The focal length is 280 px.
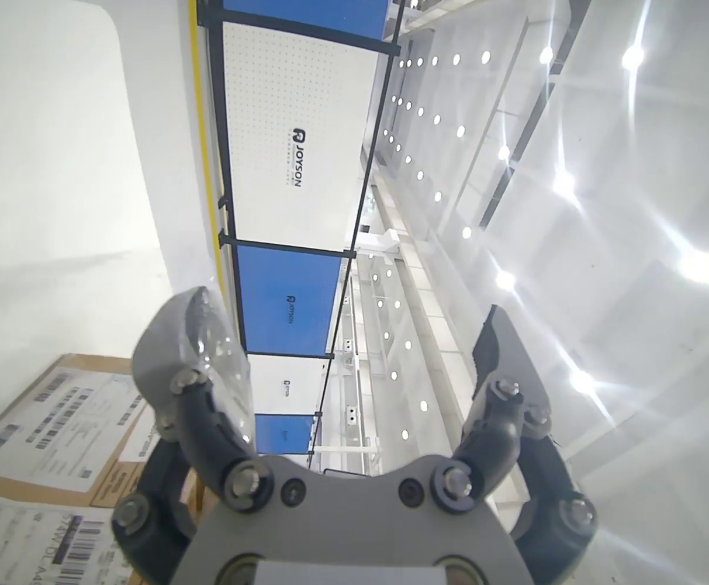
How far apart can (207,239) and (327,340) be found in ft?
5.461

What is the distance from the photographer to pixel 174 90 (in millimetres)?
1433

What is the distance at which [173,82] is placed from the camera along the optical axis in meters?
1.406

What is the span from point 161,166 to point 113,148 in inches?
57.90

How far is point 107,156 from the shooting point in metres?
0.277

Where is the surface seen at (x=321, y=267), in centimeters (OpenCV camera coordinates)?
(-30.6, -22.8, 261.6)

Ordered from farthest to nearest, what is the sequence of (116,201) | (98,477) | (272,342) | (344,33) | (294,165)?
(272,342), (294,165), (344,33), (116,201), (98,477)

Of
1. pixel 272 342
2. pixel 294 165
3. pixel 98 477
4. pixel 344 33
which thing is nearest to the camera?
pixel 98 477

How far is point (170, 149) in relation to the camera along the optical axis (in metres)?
1.485

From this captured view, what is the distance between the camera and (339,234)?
7.944ft

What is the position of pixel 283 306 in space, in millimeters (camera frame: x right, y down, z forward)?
(-729, 146, 2871)

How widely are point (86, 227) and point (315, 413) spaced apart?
4297 mm

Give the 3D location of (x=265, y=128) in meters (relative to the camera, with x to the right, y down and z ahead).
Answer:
(-0.614, -1.126, 1.893)

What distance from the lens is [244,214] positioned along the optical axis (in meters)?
2.263

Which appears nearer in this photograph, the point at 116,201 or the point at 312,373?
the point at 116,201

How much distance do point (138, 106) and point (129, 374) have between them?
1.513m

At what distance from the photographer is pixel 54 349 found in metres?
0.236

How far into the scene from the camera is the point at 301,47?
1635mm

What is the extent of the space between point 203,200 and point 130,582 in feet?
7.382

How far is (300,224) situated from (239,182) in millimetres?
552

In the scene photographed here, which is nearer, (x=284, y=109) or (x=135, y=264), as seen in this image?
(x=135, y=264)

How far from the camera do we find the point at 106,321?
301mm

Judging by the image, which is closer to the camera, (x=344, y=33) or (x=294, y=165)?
(x=344, y=33)
